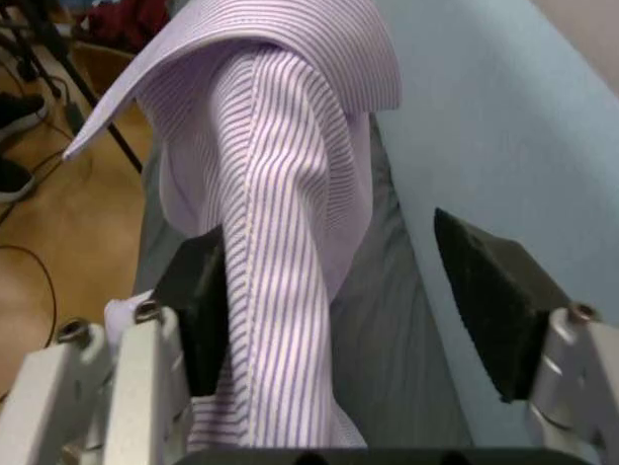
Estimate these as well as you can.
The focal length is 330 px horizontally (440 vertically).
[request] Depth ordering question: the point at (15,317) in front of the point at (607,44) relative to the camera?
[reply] no
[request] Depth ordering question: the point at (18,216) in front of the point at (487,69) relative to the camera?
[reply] no
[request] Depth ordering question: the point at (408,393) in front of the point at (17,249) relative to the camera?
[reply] yes
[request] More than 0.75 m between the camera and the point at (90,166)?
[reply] yes
